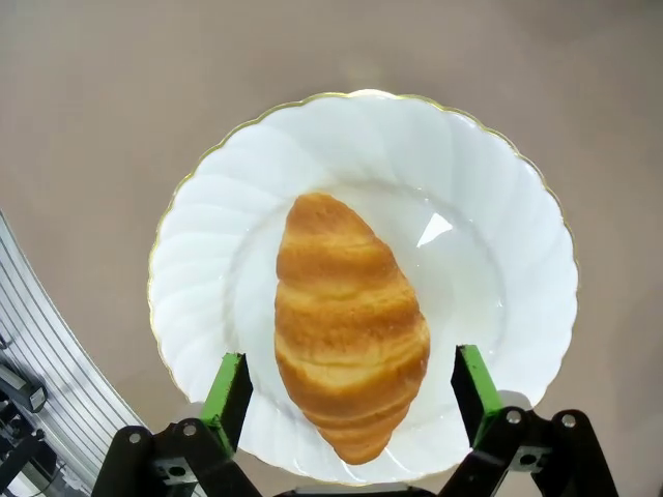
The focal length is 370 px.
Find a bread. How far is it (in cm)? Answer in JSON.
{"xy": [350, 337], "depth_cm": 14.0}
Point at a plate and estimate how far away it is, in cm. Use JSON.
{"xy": [466, 212], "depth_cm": 15.7}
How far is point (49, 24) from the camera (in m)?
0.15
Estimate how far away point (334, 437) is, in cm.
16.7
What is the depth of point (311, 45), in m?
0.15
